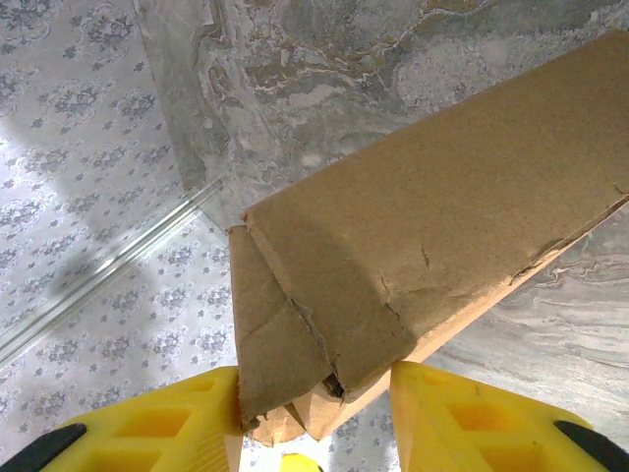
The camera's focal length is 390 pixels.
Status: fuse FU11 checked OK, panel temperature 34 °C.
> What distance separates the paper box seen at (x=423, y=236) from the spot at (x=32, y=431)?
790 mm
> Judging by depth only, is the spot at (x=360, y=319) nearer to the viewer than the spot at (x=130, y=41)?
Yes
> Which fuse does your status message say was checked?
The fuse checked was FU11.
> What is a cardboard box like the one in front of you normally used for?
It is normally used for packing, storing or shipping things.
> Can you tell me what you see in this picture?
A long, worn cardboard box reaches down between my gripper fingers, with a marbled surface and a pale flower-patterned covering around it.
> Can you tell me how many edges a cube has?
A cube has 12 edges.
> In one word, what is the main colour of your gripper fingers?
Yellow
